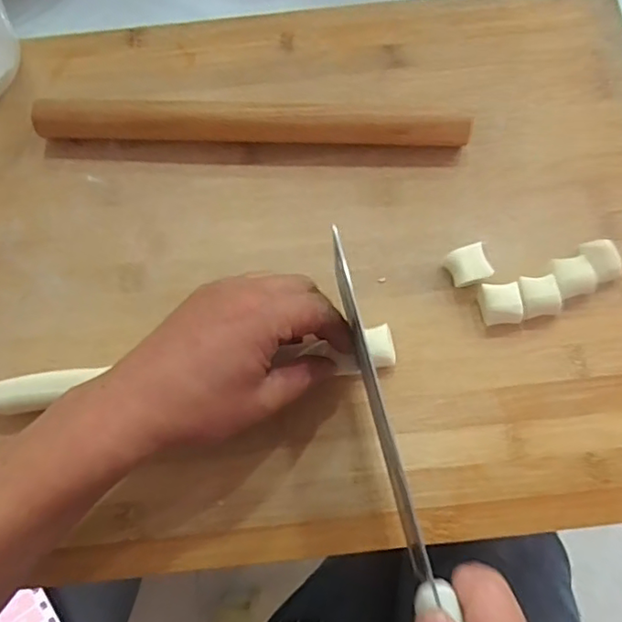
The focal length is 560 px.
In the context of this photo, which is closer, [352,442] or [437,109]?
[352,442]

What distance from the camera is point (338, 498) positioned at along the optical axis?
1.089 feet

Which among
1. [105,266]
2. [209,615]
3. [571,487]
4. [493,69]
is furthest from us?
[209,615]

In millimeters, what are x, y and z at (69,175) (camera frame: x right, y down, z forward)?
(-174, -98, 404)

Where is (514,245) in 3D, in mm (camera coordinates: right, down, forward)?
(135, -43, 372)

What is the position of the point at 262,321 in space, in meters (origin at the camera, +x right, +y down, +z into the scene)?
(-0.024, 0.005, 0.277)

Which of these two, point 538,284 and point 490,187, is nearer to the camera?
point 538,284

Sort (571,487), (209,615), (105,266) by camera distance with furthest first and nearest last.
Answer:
(209,615) > (105,266) > (571,487)

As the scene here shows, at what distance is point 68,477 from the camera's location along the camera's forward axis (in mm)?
255

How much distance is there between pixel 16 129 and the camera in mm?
417

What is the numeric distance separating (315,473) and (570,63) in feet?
1.15

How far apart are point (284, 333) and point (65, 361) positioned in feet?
0.54

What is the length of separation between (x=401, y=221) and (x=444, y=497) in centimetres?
18.2

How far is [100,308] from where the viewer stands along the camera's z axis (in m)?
0.37

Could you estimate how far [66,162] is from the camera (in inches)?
16.00

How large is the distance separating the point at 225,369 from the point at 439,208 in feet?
0.66

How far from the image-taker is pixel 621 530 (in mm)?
1022

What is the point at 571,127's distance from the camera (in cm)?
40.2

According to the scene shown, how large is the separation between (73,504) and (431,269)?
25.2cm

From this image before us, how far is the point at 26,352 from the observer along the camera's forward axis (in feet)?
1.18

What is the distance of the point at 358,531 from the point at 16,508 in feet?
0.59

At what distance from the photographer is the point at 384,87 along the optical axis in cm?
41.8

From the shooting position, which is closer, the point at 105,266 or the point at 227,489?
the point at 227,489
